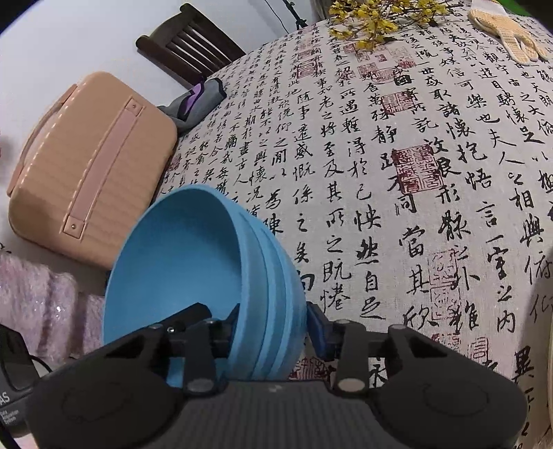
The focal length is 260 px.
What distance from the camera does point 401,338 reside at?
79 mm

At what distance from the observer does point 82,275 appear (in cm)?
33.2

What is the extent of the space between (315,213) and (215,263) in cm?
9.7

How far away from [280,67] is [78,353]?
1.806 ft

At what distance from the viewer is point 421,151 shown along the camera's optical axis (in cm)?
18.7

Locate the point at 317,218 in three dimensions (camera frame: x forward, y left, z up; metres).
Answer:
(0.220, -0.035, 0.026)

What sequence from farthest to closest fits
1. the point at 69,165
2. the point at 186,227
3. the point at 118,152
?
the point at 118,152 → the point at 69,165 → the point at 186,227

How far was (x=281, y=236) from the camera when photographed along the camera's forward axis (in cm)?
23.4

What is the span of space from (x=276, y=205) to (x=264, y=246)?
0.136 metres

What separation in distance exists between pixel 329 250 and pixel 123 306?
0.544 ft

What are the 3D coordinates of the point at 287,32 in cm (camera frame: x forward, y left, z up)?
(123.7, -6.5, 141.1)

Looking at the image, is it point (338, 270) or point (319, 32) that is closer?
point (338, 270)

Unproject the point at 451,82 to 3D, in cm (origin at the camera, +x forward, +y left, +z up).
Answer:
(18.7, -19.1, 18.3)

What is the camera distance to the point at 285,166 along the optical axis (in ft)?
0.873

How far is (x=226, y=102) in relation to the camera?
0.412 meters

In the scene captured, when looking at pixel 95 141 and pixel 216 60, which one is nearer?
pixel 95 141

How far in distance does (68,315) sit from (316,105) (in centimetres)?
40.1

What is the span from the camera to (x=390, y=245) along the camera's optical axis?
0.584 ft

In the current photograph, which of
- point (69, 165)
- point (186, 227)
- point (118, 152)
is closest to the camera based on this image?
point (186, 227)

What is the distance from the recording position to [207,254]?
18.0cm

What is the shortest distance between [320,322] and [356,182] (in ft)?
0.473

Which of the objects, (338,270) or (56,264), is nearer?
(338,270)

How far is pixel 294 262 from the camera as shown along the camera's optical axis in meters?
0.217
